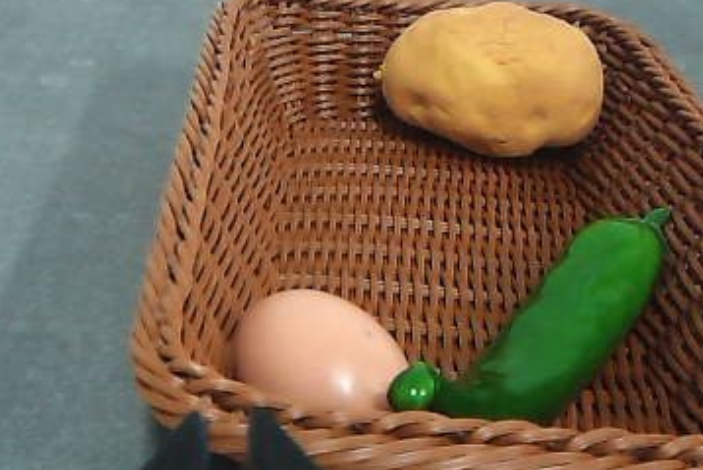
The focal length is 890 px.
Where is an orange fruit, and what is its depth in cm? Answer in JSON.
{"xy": [493, 77], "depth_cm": 37.0}
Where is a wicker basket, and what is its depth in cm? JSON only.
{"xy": [234, 144], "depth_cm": 33.1}
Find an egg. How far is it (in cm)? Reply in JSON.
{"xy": [317, 351], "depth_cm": 24.0}
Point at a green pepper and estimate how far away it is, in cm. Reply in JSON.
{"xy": [558, 325], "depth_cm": 26.9}
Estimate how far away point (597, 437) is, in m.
0.20
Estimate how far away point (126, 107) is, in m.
0.46
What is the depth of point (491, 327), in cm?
31.0
